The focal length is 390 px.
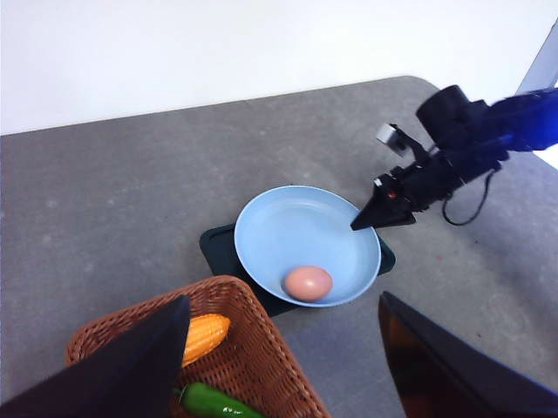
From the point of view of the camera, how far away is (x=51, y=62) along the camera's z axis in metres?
0.663

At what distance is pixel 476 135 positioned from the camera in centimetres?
48.1

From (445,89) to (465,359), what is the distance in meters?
0.498

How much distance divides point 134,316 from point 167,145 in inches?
15.86

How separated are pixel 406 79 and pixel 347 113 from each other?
12.53 inches

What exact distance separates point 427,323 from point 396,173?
48.8 cm

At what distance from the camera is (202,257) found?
0.574m

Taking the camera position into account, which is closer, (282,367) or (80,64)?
(282,367)

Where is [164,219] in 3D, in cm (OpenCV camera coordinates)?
(-19.5, 1.6, 61.6)

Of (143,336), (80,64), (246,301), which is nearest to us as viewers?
(143,336)

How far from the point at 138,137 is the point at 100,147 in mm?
70

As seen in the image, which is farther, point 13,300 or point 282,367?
point 13,300

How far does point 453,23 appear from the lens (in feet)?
3.655

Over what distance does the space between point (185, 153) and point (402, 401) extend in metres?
0.691

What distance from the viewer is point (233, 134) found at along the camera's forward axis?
31.89 inches

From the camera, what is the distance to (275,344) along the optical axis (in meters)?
0.425

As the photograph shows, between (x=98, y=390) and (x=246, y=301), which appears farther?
(x=246, y=301)

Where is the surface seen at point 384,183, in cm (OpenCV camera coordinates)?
(13.5, -3.6, 57.1)

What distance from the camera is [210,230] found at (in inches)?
23.80

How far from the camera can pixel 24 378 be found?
0.421 m

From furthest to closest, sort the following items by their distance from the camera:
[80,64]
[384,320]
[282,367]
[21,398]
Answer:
[80,64] > [282,367] > [384,320] > [21,398]

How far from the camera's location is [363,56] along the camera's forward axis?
102.9 centimetres

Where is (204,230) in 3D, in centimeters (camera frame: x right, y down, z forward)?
(-13.2, 3.4, 61.1)
